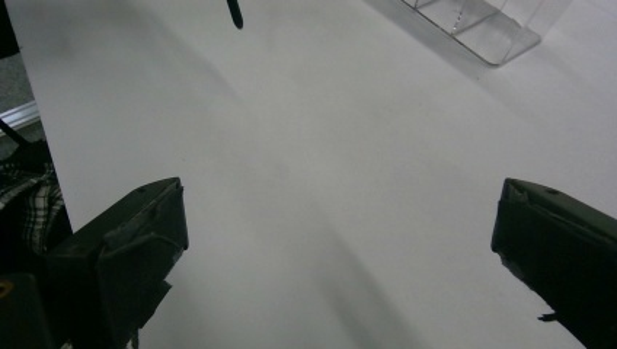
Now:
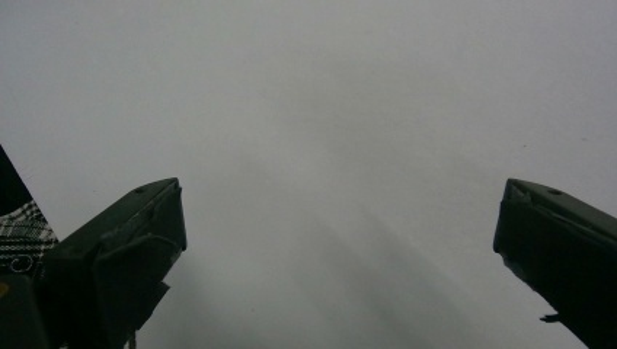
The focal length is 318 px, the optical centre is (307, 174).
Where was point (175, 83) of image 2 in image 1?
[278, 256]
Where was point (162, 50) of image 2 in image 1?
[267, 209]
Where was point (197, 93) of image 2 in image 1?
[301, 276]
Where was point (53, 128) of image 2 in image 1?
hidden
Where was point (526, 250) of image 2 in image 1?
on the gripper
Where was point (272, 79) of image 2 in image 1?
[384, 274]
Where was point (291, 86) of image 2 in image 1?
[405, 289]
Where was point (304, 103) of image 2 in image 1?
[419, 317]
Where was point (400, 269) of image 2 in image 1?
out of view
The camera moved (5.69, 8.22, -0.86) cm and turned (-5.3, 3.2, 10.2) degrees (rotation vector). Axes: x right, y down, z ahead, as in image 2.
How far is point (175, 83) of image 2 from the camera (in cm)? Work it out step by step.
Same point in image 1: (278, 256)
Lens distortion: small
Without the rotation = (278, 256) rotated by (5.3, -3.2, -10.2) degrees = (273, 231)
Shift in y = 231 - 83 = 148 px
Pixels from centre = 231 - 174 = 57 px
Depth = (focal length * move down - pixels from centre * move ahead) / shift = (318 * 8.22 - 57 * (-0.86)) / 148 = (2613.96 - (-49.02)) / 148 = 2662.98 / 148 = 18.0 cm
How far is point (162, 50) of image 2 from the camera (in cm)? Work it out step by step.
Same point in image 1: (267, 209)
Lens distortion: small
Without the rotation = (267, 209) rotated by (5.3, -3.2, -10.2) degrees = (253, 188)
Shift in y = 188 - 50 = 138 px
Pixels from centre = 188 - 174 = 14 px
Depth = (focal length * move down - pixels from centre * move ahead) / shift = (318 * 8.22 - 14 * (-0.86)) / 138 = (2613.96 - (-12.04)) / 138 = 2626 / 138 = 19.0 cm
